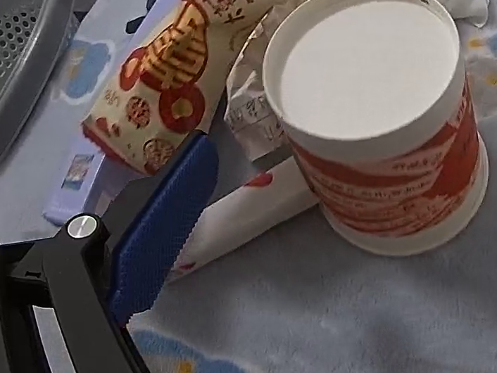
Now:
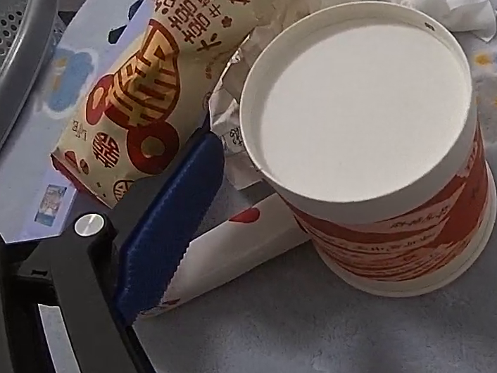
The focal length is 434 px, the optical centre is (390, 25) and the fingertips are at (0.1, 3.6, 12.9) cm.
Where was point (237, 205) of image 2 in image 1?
[251, 174]
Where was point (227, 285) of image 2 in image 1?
[239, 249]
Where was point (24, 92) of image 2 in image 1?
[41, 82]
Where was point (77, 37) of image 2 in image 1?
[94, 30]
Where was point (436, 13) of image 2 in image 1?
[432, 1]
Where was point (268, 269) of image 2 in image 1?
[278, 234]
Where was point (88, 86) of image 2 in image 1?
[110, 68]
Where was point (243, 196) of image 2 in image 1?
[255, 168]
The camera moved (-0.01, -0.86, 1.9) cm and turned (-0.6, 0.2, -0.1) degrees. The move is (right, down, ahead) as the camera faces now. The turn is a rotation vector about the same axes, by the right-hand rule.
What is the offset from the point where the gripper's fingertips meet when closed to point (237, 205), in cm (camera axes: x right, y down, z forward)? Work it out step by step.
Same point in image 1: (251, 174)
Lens distortion: too large to triangulate
Depth ≈ 15.4 cm
Right of the camera ≈ -6.1 cm
Down from the camera ≈ 7.1 cm
From the fingertips = (right, down, depth) - fingertips = (-6.1, 7.1, 15.4) - (0.1, 3.6, 12.9) = (-6.2, 3.5, 2.5) cm
Between the fingers? no
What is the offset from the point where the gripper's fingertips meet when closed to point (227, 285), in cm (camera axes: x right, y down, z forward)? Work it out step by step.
Same point in image 1: (239, 249)
Lens distortion: too large to triangulate
Depth ≈ 13.6 cm
Right of the camera ≈ -6.3 cm
Down from the camera ≈ 10.0 cm
From the fingertips = (right, down, depth) - fingertips = (-6.3, 10.0, 13.6) - (0.1, 3.6, 12.9) = (-6.4, 6.4, 0.7) cm
Between the fingers? no
